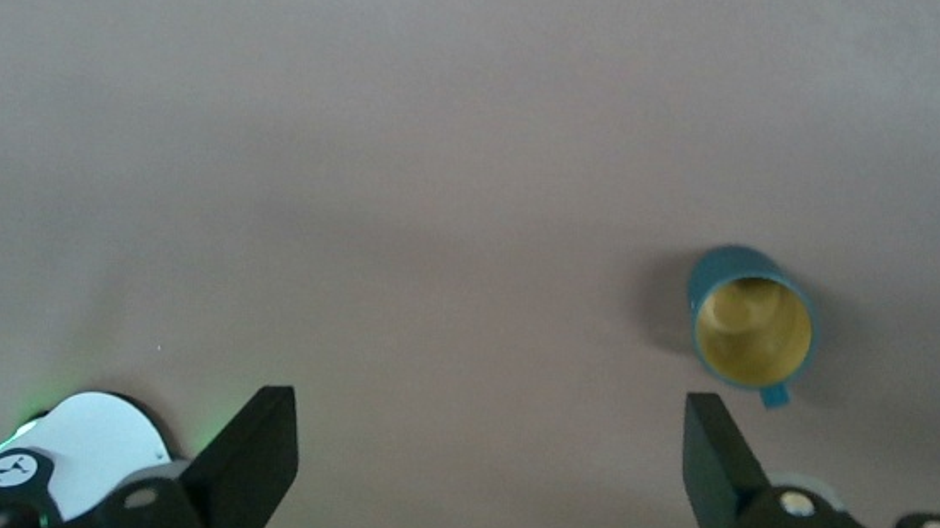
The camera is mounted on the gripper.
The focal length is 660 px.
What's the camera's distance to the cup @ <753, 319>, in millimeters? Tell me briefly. The cup @ <753, 319> lies at roughly 521 millimeters from the camera.
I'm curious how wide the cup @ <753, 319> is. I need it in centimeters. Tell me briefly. The cup @ <753, 319> is roughly 10.2 centimeters across.
